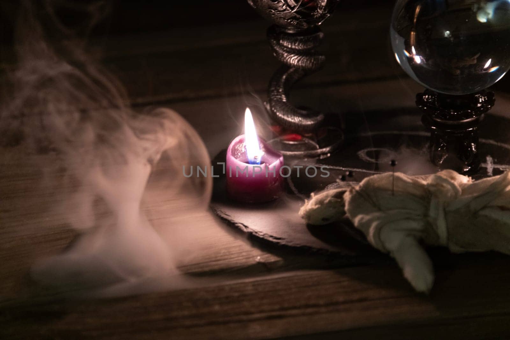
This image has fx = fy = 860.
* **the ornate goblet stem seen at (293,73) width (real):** 37 millimetres.
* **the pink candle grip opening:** 40 millimetres.
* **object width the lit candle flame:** 10 millimetres.
